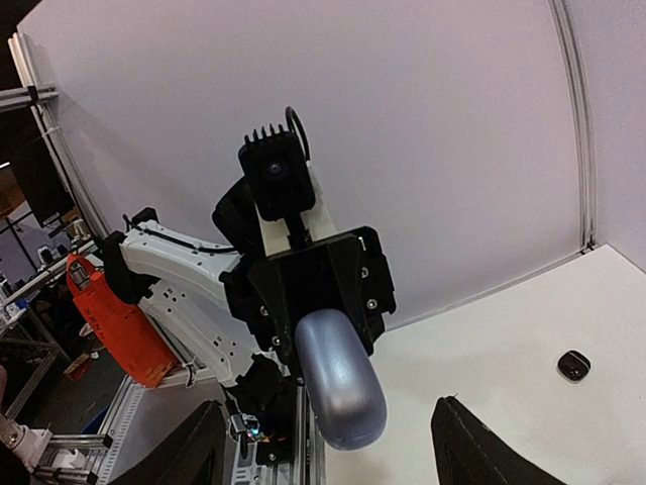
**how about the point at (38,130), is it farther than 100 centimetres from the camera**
No.

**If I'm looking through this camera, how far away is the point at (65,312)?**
314.6 centimetres.

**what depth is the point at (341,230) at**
65.3 centimetres.

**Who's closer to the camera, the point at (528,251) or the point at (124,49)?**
The point at (124,49).

